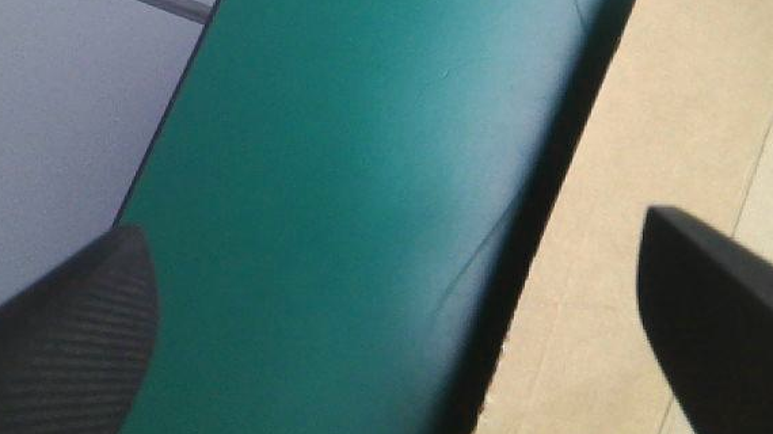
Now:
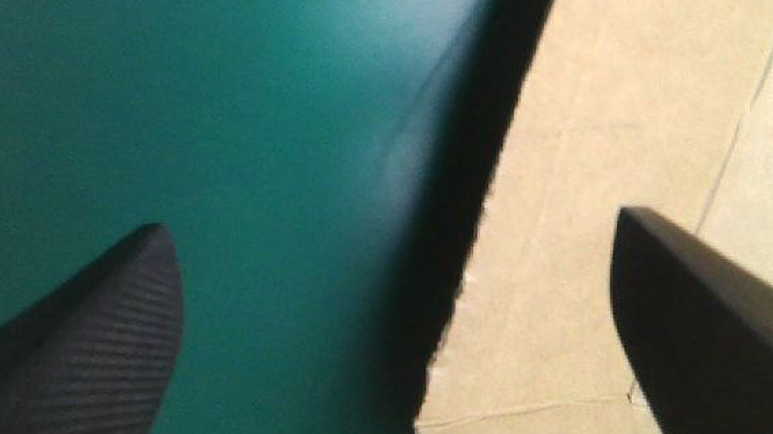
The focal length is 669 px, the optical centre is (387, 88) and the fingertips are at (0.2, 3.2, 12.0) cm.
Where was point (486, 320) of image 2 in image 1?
out of view
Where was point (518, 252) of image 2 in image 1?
[525, 389]
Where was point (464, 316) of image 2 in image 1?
[484, 429]
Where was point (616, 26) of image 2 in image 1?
[596, 234]
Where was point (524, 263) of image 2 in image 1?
[529, 398]
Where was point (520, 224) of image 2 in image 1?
[527, 367]
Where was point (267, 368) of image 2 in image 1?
out of view
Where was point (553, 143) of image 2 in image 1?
[552, 310]
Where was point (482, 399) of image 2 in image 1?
out of view
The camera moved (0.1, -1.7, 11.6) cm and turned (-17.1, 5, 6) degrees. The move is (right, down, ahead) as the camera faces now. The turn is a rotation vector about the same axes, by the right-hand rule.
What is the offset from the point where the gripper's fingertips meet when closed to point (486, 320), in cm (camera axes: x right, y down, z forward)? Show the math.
Match in image 1: out of view, so can't triangulate
Estimated depth: about 20.7 cm
Right of the camera = (x - centre x) * depth / focal length = (486 - 387) * 20.7 / 669 = 3.1 cm
Down from the camera = (y - centre y) * depth / focal length = (320 - 88) * 20.7 / 669 = 7.2 cm
From the fingertips = (right, down, depth) - fingertips = (3.1, 7.2, 20.7) - (0.2, 3.2, 12.0) = (2.9, 4.0, 8.7) cm
Between the fingers? no
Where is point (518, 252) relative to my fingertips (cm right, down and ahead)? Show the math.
Match in image 1: (525, 389)
Lens distortion: small
Corrected for the turn = (525, 389) rotated by (17.1, -5, -6) degrees = (474, 158)
Parallax in y = 158 - 252 = -94 px
Pixels from centre = 158 - 88 = 70 px
Depth = (focal length * move down - pixels from centre * move ahead) / parallax = (669 * (-1.7) - 70 * 11.6) / (-94) = (-1137.3 - 812) / (-94) = -1949.3 / (-94) = 20.7 cm
Right of the camera = (x - centre x) * depth / focal length = (518 - 387) * 20.7 / 669 = 4.1 cm
Down from the camera = (y - centre y) * depth / focal length = (252 - 88) * 20.7 / 669 = 5.1 cm
From the fingertips = (right, down, depth) - fingertips = (4.1, 5.1, 20.7) - (0.2, 3.2, 12.0) = (3.9, 1.9, 8.7) cm
Between the fingers? no
